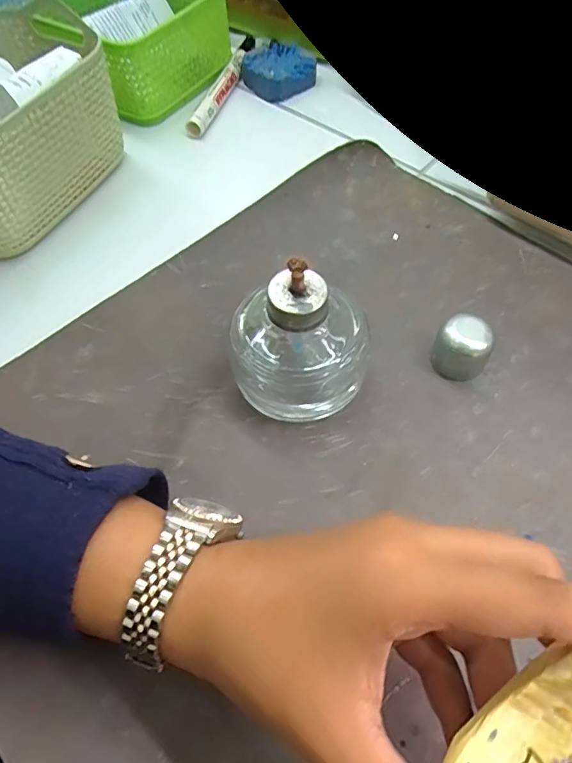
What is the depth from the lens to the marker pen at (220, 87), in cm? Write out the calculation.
Edge pixels: (255, 40), (189, 136)
Actual size parallel to the image plane ≈ 10.1 cm
Apparent size = √((255 - 189)² + (136 - 40)²) = 116 px
Focal length ≈ 480 px
Distance from the camera = focal length × actual size / apparent size = 480 × 10.1 / 116 = 41.8 cm
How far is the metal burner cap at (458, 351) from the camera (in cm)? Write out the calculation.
Edge pixels: (462, 313), (462, 382)
Actual size parallel to the image plane ≈ 3.8 cm
Apparent size = 382 - 313 = 69 px
Distance from the camera = focal length × actual size / apparent size = 480 × 3.8 / 69 = 26.4 cm
